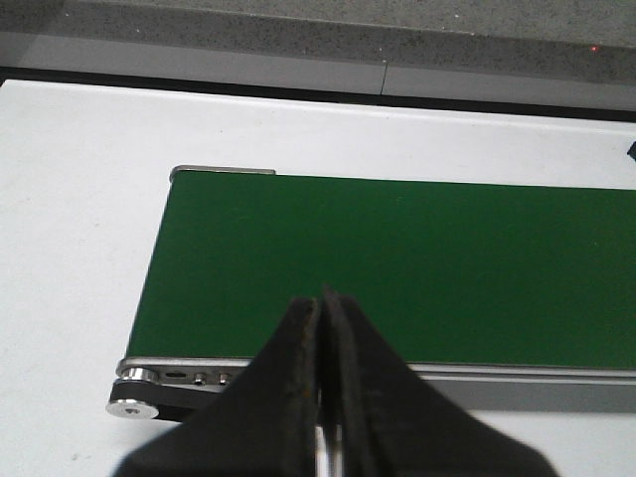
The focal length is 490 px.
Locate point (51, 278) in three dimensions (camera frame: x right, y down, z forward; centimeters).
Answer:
(-20.7, 4.8, 38.0)

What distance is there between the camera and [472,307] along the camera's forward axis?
1.027 ft

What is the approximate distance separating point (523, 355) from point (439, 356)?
51mm

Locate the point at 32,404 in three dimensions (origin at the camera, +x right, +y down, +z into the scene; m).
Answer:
(-0.186, 0.123, 0.319)

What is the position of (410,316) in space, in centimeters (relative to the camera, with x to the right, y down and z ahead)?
(5.8, 6.3, 30.6)

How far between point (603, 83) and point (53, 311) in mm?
570

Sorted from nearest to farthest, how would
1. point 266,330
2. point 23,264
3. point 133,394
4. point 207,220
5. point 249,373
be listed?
1. point 249,373
2. point 133,394
3. point 266,330
4. point 207,220
5. point 23,264

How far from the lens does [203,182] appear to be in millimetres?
367

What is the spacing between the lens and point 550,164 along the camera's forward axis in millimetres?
511

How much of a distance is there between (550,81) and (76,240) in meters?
0.494

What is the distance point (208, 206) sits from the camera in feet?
1.160

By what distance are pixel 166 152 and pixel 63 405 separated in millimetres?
247

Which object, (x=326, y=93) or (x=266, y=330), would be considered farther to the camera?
(x=326, y=93)

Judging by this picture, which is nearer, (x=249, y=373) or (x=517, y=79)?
(x=249, y=373)

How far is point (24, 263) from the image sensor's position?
387 mm

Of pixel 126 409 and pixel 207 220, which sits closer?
pixel 126 409

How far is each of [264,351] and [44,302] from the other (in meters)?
0.344

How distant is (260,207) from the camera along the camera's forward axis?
0.357 metres

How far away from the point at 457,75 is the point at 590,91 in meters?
0.151

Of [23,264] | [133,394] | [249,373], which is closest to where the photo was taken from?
[249,373]

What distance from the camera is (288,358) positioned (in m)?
0.083

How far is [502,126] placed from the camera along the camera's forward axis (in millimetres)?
547

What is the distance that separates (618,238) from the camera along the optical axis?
360 mm
